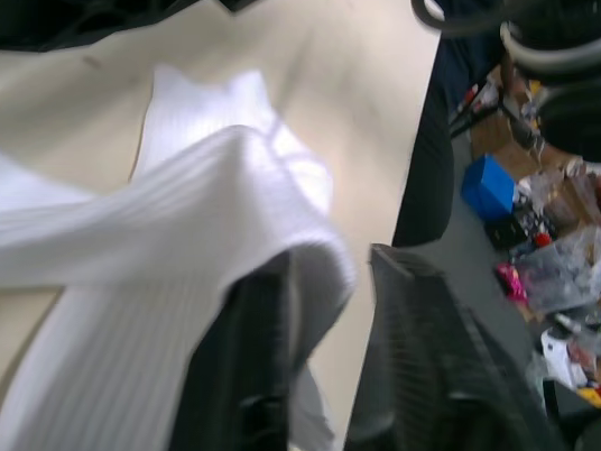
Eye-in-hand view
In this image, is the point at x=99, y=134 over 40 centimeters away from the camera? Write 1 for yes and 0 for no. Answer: 0
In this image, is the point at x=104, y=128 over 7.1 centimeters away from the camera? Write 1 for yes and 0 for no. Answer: 1
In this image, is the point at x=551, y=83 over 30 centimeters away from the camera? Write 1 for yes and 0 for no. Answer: 0
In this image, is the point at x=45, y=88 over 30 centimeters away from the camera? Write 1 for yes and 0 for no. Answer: 0
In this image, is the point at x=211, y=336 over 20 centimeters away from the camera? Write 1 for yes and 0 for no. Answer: 0
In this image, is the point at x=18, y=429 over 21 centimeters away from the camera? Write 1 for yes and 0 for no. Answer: 0
